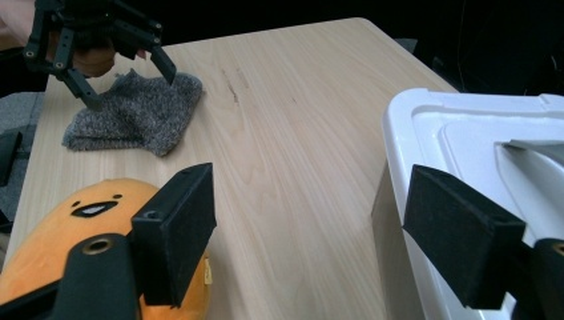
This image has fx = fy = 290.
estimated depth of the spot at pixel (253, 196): 32 centimetres
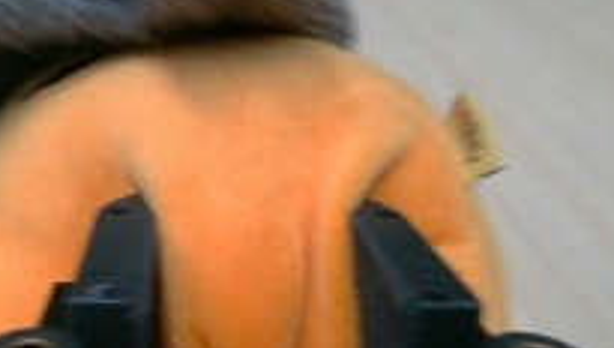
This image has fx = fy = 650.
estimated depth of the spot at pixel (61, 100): 9 centimetres
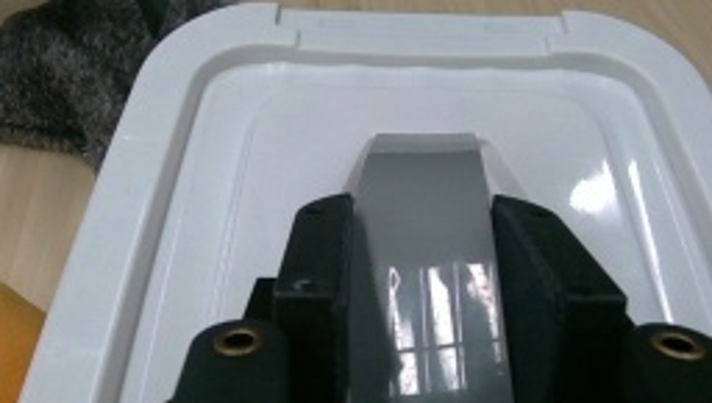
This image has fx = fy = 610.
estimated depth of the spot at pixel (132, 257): 12 centimetres
